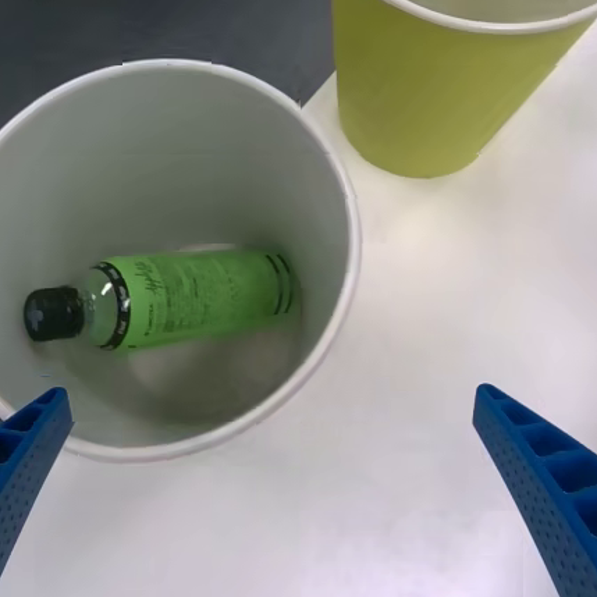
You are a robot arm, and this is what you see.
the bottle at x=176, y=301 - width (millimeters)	63
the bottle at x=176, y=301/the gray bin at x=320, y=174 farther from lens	bottle
